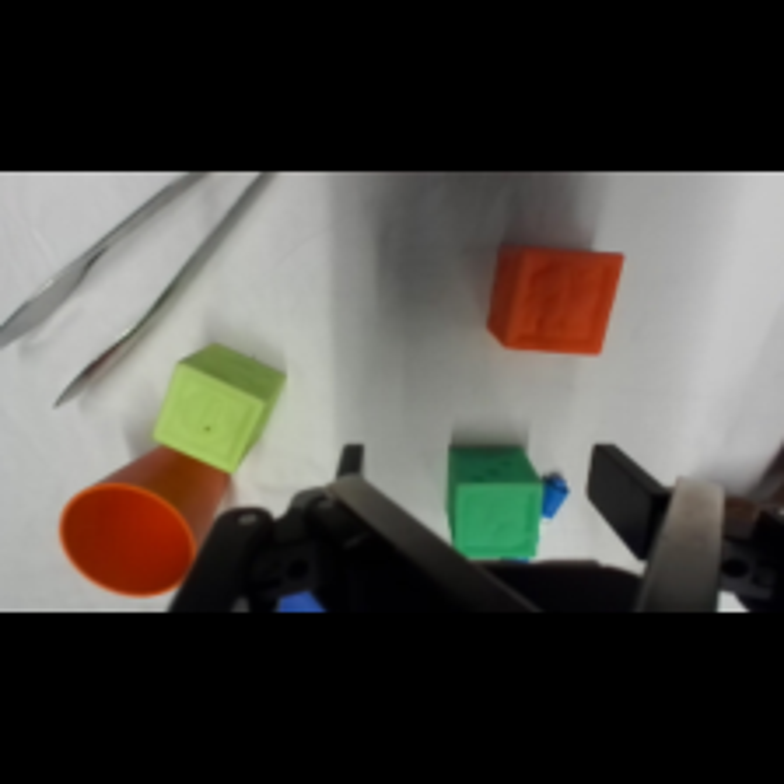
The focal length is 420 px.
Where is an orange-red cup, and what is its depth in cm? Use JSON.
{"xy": [141, 533], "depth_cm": 28.8}
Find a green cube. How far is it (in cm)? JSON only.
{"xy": [218, 404], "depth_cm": 25.1}
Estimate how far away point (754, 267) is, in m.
0.270
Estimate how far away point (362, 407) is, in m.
0.300
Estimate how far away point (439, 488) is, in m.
0.320
